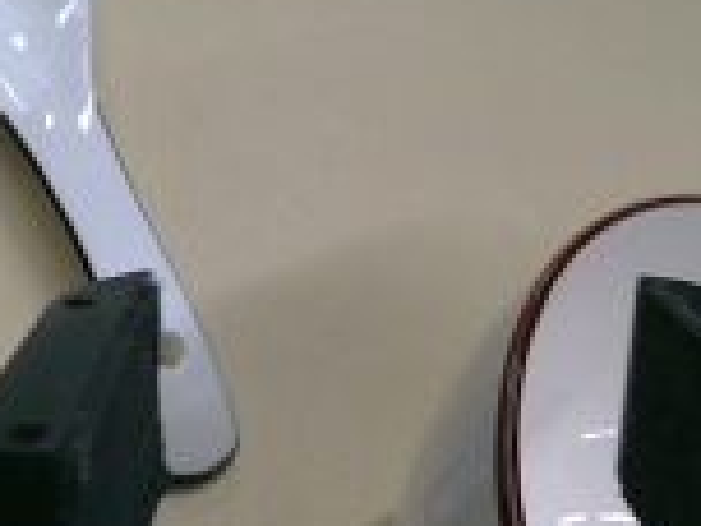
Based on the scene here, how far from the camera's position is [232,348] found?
0.179m

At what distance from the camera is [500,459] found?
0.114m

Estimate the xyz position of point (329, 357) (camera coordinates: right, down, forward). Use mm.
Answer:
(-4, 18, 188)

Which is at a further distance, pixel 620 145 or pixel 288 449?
pixel 620 145

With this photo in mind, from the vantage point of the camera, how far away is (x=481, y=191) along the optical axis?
23.5 centimetres

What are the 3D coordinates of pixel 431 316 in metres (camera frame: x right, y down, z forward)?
(0.016, 0.011, 0.206)

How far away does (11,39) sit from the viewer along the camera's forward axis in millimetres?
181

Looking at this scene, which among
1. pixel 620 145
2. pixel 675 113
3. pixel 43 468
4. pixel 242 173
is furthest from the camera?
pixel 675 113

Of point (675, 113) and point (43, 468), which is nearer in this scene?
point (43, 468)

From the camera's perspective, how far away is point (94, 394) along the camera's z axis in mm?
78

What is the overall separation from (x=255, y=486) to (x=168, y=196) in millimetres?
60

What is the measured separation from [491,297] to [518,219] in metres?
0.027

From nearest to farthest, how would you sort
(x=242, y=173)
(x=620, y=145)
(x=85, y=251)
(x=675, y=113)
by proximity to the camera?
(x=85, y=251) < (x=242, y=173) < (x=620, y=145) < (x=675, y=113)

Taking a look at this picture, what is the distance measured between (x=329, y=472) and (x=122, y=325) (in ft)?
0.295

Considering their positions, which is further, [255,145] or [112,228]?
[255,145]

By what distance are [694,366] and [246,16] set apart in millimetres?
165

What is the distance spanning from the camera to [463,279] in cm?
21.6

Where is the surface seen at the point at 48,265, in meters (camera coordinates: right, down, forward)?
(-0.052, 0.000, 0.170)

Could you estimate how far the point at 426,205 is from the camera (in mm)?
224

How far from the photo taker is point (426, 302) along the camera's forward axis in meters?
0.208

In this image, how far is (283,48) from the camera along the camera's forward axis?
232 millimetres

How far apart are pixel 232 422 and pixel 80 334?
8.1 cm

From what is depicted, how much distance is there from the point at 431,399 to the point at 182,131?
73 millimetres
